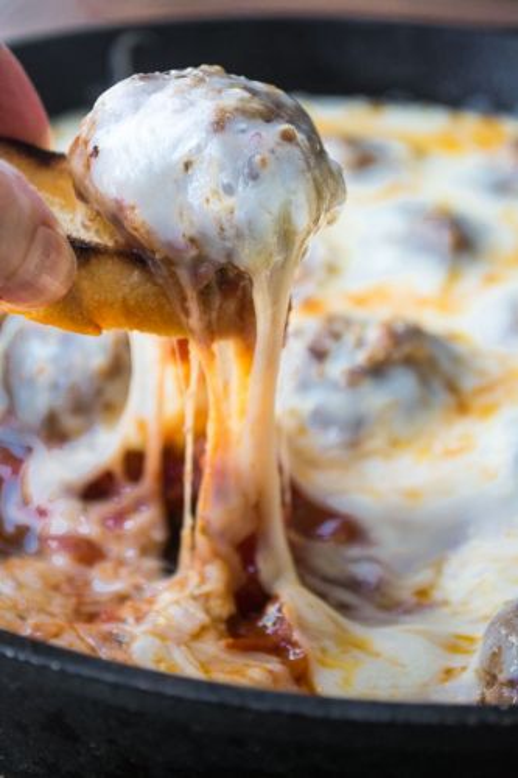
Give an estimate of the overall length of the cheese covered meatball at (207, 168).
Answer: 4.3 cm
